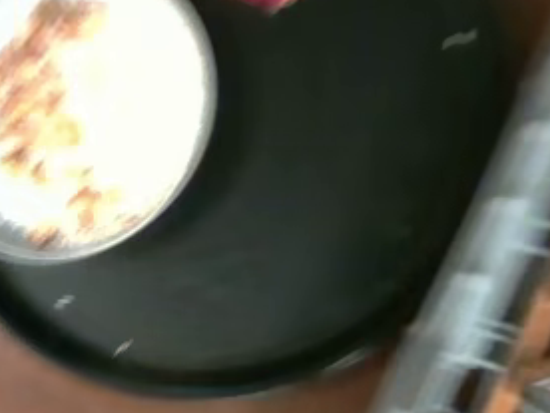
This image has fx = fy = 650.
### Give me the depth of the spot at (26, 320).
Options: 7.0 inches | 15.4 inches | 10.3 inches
15.4 inches

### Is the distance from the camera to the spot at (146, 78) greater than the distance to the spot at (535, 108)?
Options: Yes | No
Yes

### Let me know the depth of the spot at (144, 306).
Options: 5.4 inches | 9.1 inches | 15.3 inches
15.3 inches

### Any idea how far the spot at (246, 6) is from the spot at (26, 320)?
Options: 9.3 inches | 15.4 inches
9.3 inches

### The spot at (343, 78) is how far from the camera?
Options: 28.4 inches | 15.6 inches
15.6 inches

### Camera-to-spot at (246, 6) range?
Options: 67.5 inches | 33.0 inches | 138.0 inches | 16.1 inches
16.1 inches

